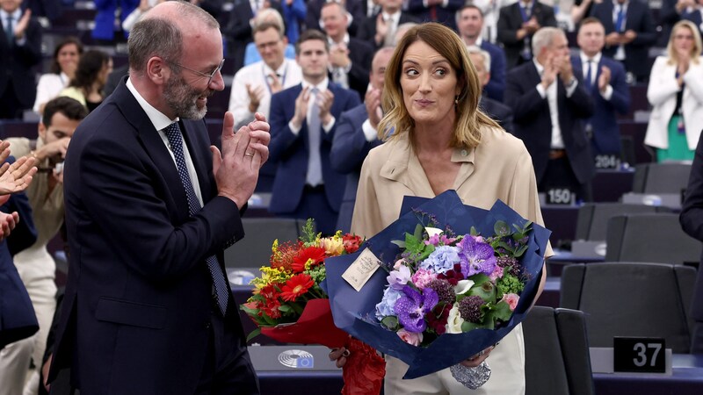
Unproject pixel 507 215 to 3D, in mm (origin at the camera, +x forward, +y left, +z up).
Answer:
(2947, -393, -45)

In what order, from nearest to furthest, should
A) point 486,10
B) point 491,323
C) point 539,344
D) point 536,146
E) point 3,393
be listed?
point 491,323, point 539,344, point 3,393, point 536,146, point 486,10

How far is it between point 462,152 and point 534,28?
415 inches

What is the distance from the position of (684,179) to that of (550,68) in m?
1.37

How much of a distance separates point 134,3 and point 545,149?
6.63 m

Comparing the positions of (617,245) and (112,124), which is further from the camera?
(617,245)

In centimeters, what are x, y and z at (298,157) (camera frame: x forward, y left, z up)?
(764, 35, 26)

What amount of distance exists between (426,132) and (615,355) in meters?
1.29

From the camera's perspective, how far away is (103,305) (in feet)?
9.93

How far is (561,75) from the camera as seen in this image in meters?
9.33

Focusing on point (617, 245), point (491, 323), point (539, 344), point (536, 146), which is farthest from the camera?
point (536, 146)

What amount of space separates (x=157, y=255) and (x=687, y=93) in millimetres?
8739

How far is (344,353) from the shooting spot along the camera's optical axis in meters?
3.28

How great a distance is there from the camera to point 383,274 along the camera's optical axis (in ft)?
9.88

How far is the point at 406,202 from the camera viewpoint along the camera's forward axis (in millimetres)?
3027

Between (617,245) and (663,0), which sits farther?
(663,0)

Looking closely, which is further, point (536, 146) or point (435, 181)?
point (536, 146)

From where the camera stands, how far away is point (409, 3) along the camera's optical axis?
1330 centimetres

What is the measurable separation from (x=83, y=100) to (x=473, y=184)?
5.80 metres

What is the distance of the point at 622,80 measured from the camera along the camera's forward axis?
1082cm

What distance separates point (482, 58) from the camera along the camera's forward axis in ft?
27.3

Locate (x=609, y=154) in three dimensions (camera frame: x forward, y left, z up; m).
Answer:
(10.70, -2.36, 0.40)

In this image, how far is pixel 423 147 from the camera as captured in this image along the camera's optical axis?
341cm
